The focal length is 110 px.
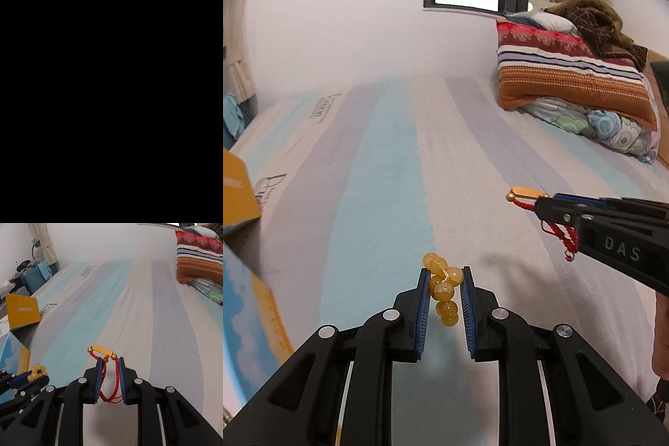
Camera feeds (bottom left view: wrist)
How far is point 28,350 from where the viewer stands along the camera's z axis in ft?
0.986

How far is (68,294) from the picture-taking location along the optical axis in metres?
0.559

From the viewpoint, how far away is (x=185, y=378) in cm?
18.5

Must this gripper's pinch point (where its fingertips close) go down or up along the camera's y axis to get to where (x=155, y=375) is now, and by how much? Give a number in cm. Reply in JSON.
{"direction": "down", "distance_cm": 5.4}

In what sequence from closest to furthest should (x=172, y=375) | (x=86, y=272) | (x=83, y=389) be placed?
(x=83, y=389), (x=172, y=375), (x=86, y=272)

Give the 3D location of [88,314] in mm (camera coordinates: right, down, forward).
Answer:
(-88, -74, 387)

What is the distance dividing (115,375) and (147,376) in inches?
2.84

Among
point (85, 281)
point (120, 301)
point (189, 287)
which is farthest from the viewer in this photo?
point (85, 281)

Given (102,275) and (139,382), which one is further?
(102,275)

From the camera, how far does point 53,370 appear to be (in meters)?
0.242

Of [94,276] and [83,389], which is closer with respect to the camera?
[83,389]

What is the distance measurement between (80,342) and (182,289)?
1.947 ft

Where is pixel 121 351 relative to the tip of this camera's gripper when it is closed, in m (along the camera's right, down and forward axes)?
(0.024, 0.005, 0.131)

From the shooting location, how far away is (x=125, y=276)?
1.960 ft

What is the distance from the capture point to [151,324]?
31.3 centimetres

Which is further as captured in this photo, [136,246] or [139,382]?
[136,246]

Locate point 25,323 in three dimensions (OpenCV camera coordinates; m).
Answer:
(-0.320, -0.041, 0.297)

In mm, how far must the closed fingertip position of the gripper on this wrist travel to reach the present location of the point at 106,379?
107

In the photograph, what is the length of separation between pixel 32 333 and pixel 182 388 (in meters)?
0.541

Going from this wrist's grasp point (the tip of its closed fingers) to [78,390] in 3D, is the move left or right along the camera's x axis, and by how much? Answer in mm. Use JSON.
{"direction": "left", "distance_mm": 25}

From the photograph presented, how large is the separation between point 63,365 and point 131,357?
17.7 cm

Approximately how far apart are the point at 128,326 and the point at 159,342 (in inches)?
4.11

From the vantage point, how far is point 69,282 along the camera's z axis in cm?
69.2

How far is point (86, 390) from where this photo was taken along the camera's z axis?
0.229ft

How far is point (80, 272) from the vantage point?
30.97 inches

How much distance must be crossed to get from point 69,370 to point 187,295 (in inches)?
23.55

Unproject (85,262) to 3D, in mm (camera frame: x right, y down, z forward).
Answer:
(-283, -790, 925)
